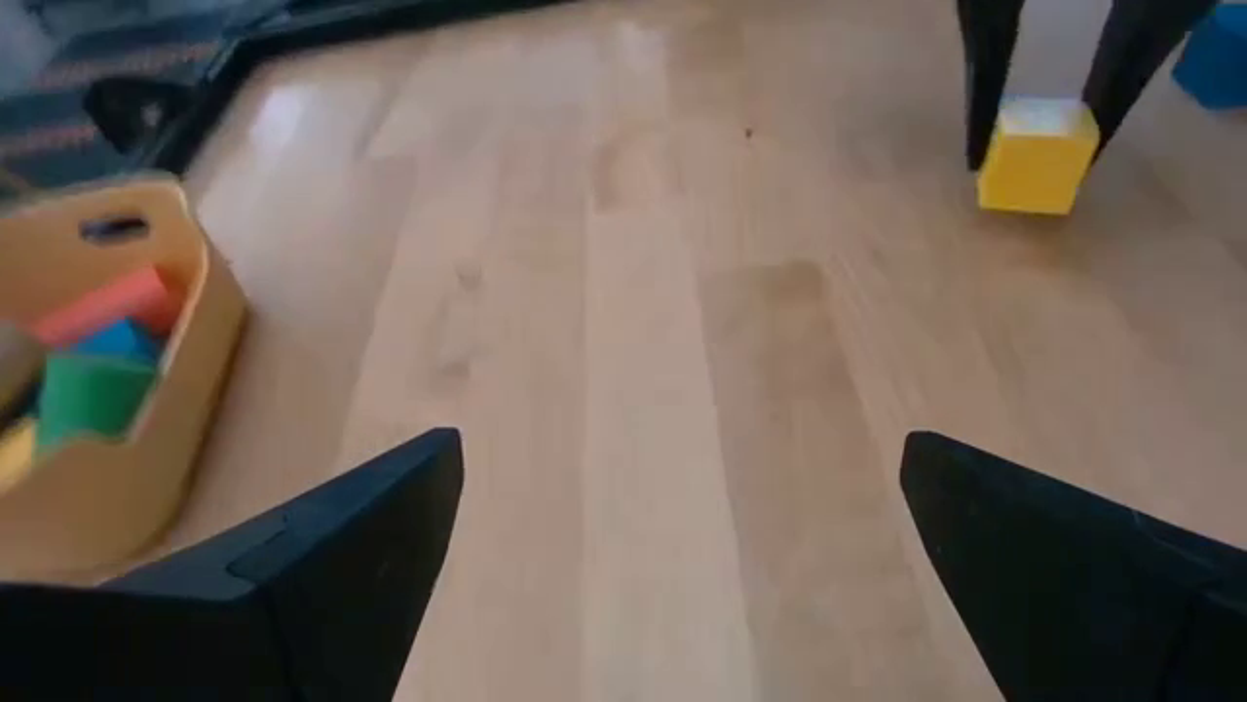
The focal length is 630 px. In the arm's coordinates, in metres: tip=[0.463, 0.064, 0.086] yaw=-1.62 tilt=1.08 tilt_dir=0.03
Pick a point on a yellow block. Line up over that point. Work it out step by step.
Yellow block: at (1045, 137)
Where the gripper would land: (718, 634)
Error right in the picture: about 0.131 m
Error up in the picture: about 0.144 m
Picture right, in the arm's axes = (cos(yaw), sin(yaw)) = (cos(-1.62), sin(-1.62)) = (-0.049, -0.999)
Picture up, in the arm's axes = (-sin(yaw), cos(yaw)) = (0.999, -0.049)
Move = error right * picture right + error up * picture up = 0.131 * (-0.049, -0.999) + 0.144 * (0.999, -0.049) = (0.137, -0.138) m
Target = tip + move = (0.463, 0.064) + (0.137, -0.138) = (0.600, -0.074) m
Distance to move = sqrt(0.137^2 + (-0.138)^2) = 0.194 m
Lined up to begin with (within 0.02 m)? 0.194 >= 0.02, so no
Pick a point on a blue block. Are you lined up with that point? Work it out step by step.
Blue block: at (1210, 71)
Where the gripper would land: (718, 634)
Error right in the picture: about 0.231 m
Error up in the picture: about 0.209 m
Picture right, in the arm's axes = (cos(yaw), sin(yaw)) = (cos(-1.62), sin(-1.62)) = (-0.049, -0.999)
Picture up, in the arm's axes = (-sin(yaw), cos(yaw)) = (0.999, -0.049)
Move = error right * picture right + error up * picture up = 0.231 * (-0.049, -0.999) + 0.209 * (0.999, -0.049) = (0.197, -0.241) m
Target = tip + move = (0.463, 0.064) + (0.197, -0.241) = (0.660, -0.177) m
Distance to move = sqrt(0.197^2 + (-0.241)^2) = 0.311 m
Lined up (within 0.02 m)? 0.311 >= 0.02, so no
